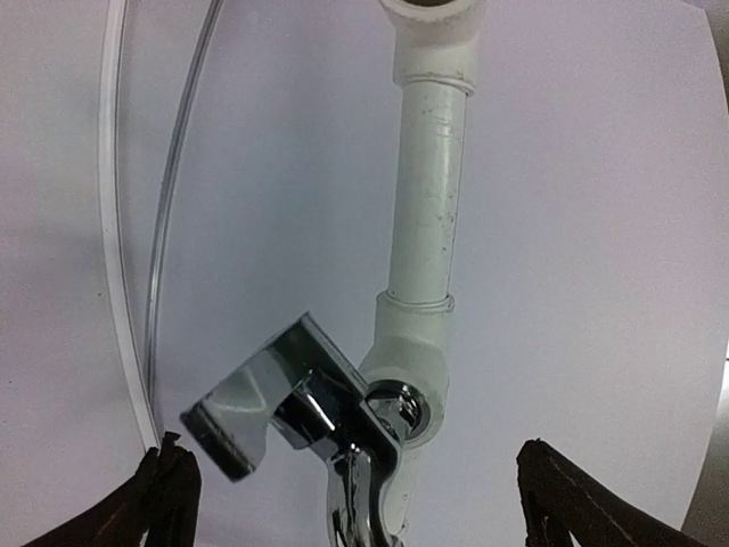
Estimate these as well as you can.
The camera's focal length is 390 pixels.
Is the silver faucet at a distance of less than 5 centimetres from the tips of the gripper fingers? Format: JSON Answer: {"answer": true}
Is the white tee fitting at pixel 436,42 at a distance of less than 5.8 centimetres from the tips of the gripper fingers? Format: JSON Answer: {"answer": false}
